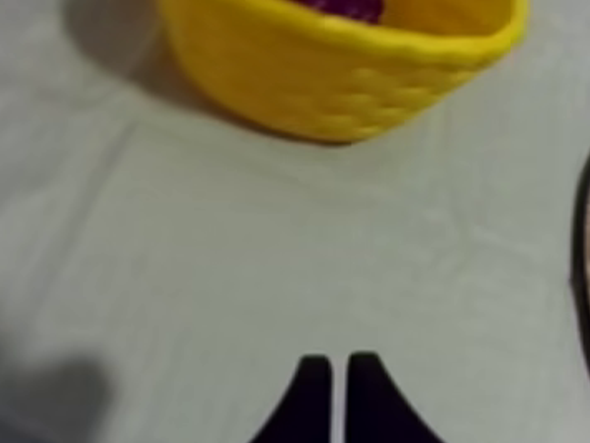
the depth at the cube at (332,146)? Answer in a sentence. I can't tell, because I don't see any cube.
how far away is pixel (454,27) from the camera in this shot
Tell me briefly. Roughly 35 centimeters.
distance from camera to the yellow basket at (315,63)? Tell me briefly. Estimated at 28 centimeters.
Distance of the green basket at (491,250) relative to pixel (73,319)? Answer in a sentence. This photo doesn't show any green basket.
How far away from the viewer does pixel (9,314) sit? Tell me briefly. About 29 centimeters.
